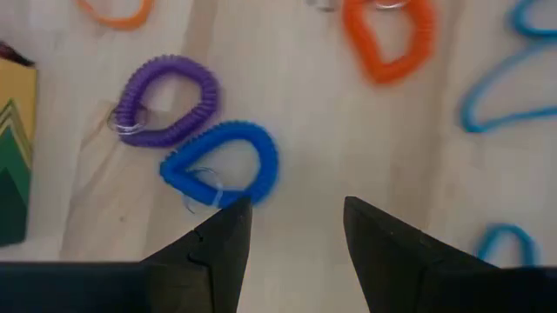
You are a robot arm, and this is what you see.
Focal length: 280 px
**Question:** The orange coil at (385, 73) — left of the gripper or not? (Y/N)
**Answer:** N

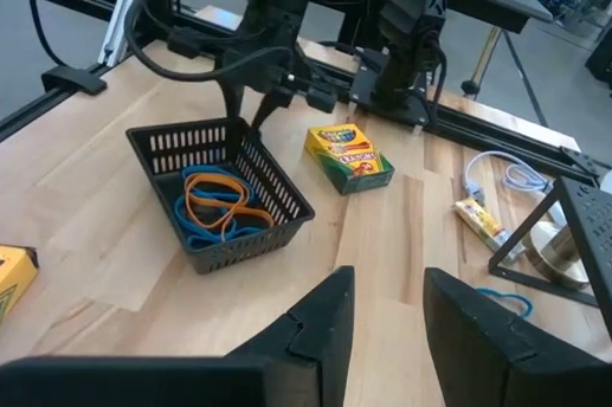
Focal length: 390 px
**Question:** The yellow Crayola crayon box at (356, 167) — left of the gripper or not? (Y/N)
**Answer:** Y

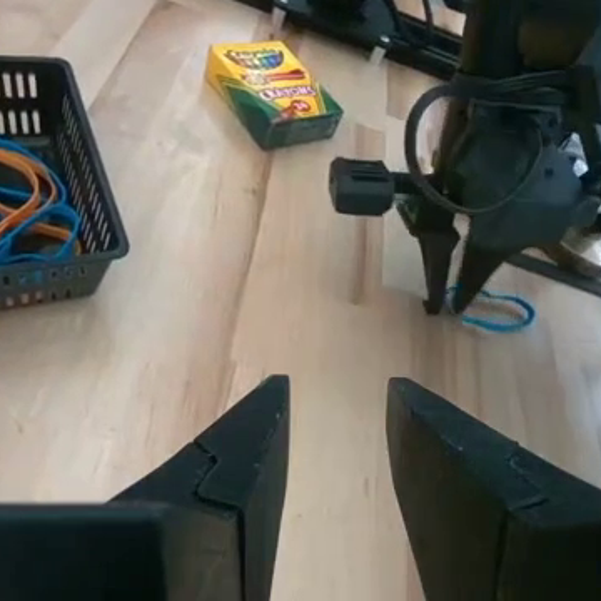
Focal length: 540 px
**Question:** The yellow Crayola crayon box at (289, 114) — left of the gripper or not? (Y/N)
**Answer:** Y

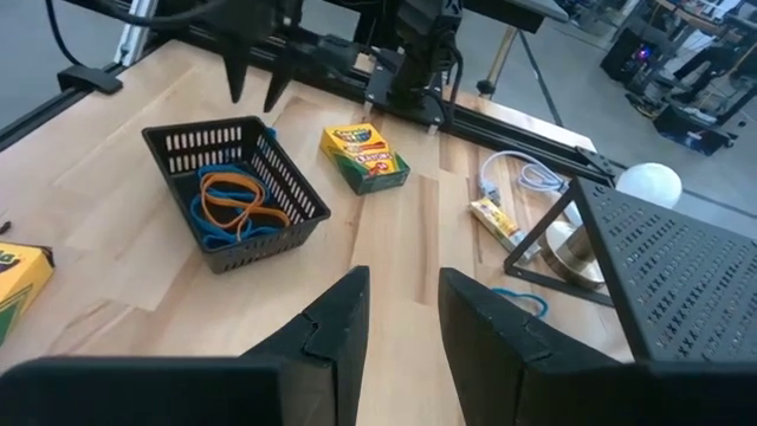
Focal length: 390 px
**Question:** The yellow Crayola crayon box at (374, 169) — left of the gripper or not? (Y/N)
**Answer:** Y

